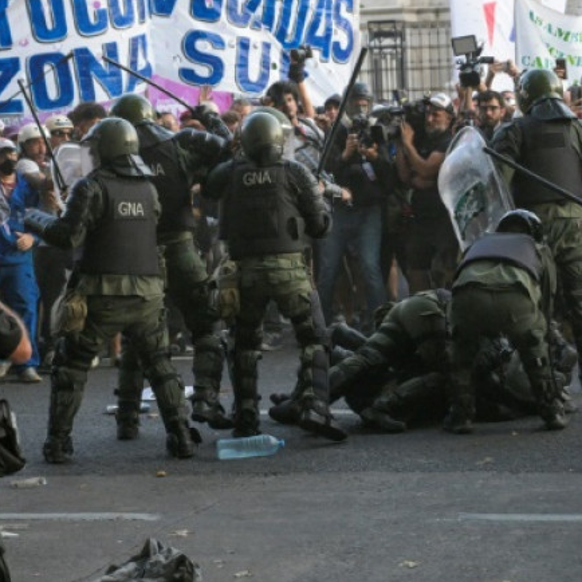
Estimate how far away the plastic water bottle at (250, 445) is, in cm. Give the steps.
Opposite edges: (216, 450), (284, 442)
True span ≈ 38.2 cm
Span in the image = √((284 - 216)² + (450 - 442)²) = 68 px
Focal length ≈ 1830 px
Distance = focal length · true span / span in the image = 1830 · 38.2 / 68 = 1028.0 cm
